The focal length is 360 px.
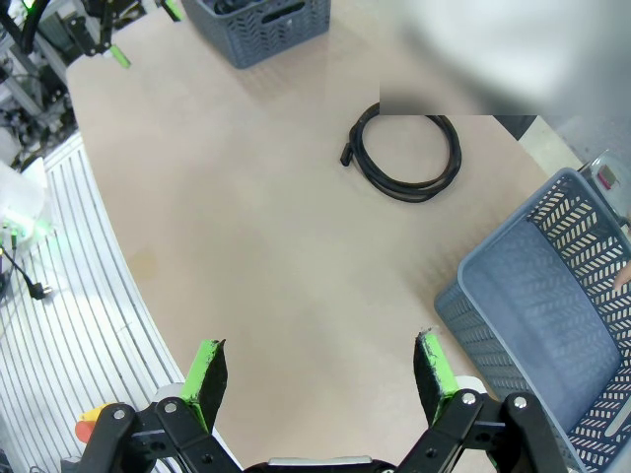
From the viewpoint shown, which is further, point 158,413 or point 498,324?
point 498,324

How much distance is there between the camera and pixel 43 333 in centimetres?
56.4

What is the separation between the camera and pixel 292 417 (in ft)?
1.26

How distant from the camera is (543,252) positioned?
432mm

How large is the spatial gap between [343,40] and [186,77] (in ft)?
0.96

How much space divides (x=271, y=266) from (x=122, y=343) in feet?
1.13

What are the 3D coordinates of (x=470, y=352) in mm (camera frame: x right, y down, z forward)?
(179, 125, 373)

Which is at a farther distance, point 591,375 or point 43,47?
point 43,47

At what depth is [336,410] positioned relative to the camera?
0.38 metres

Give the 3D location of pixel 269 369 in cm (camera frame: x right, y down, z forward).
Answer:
(-5.5, 14.9, 40.4)

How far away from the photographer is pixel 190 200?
48.4 cm

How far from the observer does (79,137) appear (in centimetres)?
72.6

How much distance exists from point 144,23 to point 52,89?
1.53 metres

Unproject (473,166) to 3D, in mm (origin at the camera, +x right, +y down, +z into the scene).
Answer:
(232, -115, 483)

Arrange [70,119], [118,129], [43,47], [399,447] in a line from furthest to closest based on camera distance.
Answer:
[70,119] > [43,47] > [118,129] > [399,447]

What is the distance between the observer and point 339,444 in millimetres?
370

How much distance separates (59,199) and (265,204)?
1.827 feet

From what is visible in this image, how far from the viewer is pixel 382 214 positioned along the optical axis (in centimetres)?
46.3

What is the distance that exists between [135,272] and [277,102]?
335 mm

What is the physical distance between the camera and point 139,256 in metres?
0.46

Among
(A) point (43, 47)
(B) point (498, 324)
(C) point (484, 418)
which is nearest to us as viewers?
(C) point (484, 418)

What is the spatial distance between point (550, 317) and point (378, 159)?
0.33m

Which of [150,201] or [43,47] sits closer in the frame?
[150,201]
